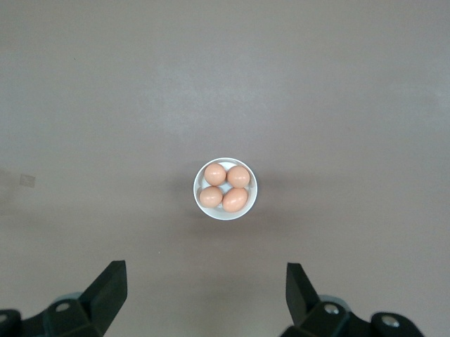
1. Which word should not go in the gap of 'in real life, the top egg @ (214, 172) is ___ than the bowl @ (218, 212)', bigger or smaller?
Bigger.
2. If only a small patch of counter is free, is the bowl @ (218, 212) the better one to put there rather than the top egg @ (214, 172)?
No.
